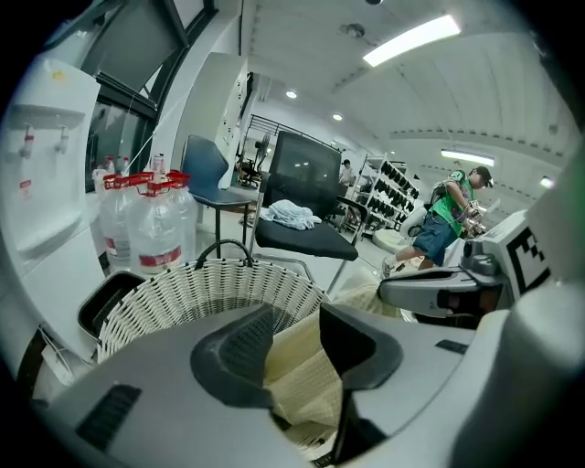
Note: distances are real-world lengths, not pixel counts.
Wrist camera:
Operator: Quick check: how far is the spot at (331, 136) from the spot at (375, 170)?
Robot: About 3.79 metres
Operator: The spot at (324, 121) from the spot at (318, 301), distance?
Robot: About 6.54 metres
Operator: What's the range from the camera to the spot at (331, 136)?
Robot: About 5.18 metres
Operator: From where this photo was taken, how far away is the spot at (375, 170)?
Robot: About 2.71 metres
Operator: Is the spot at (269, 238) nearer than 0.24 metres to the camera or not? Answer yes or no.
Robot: No
